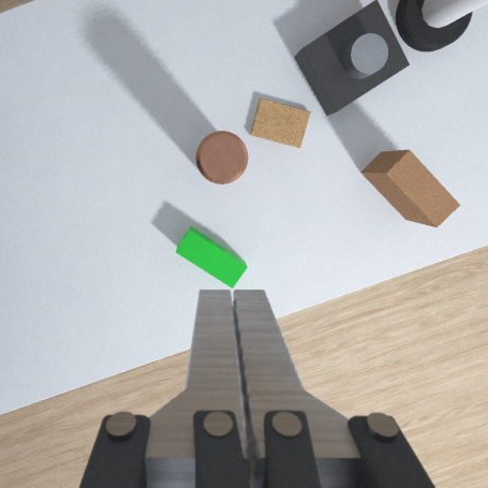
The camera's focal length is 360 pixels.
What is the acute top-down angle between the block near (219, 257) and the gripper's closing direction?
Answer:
33 deg
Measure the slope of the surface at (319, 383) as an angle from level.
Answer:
0 deg
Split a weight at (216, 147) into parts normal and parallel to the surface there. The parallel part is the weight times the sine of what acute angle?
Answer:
0 deg
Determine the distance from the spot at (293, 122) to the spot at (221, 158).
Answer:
17 cm
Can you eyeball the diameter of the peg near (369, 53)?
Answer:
4 cm
